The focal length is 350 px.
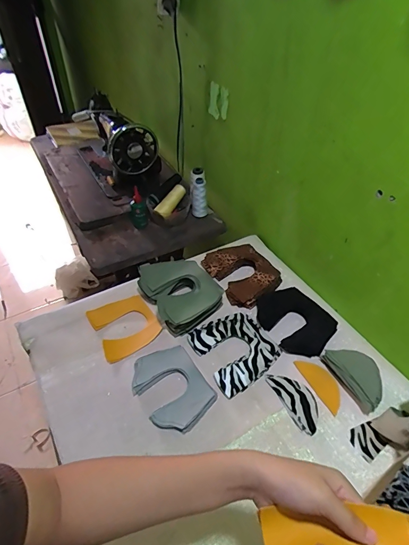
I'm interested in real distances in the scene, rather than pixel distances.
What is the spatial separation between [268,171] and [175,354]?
46.2cm

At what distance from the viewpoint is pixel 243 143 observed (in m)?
0.900

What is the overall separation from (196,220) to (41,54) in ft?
5.186

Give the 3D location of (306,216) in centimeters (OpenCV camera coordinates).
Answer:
(21.7, -11.8, 75.3)

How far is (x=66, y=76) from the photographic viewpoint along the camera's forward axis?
2.115m

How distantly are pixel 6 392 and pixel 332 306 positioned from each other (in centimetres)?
128.0

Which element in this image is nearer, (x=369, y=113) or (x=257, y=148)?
(x=369, y=113)

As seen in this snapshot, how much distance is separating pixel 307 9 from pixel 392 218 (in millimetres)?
374

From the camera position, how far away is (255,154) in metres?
0.855

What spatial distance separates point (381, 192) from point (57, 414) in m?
0.668

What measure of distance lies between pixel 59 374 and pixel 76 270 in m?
1.062

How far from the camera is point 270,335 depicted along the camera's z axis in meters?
0.725

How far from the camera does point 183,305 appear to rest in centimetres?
74.2

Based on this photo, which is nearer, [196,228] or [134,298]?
[134,298]

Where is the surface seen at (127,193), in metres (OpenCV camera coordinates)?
(-0.233, -0.240, 1.069)

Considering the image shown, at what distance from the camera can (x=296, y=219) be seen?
0.784 m

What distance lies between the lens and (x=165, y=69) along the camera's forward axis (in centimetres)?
118.2

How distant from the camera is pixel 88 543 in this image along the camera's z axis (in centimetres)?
32.0

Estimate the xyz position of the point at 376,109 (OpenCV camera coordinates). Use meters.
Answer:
(0.266, -0.252, 0.547)

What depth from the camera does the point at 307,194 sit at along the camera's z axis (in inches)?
28.81

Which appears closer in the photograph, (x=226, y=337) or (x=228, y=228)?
(x=226, y=337)

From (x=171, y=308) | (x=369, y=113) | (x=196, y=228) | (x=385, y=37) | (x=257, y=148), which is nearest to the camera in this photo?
(x=385, y=37)

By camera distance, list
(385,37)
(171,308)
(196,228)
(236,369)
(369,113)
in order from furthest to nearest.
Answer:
(196,228), (171,308), (236,369), (369,113), (385,37)
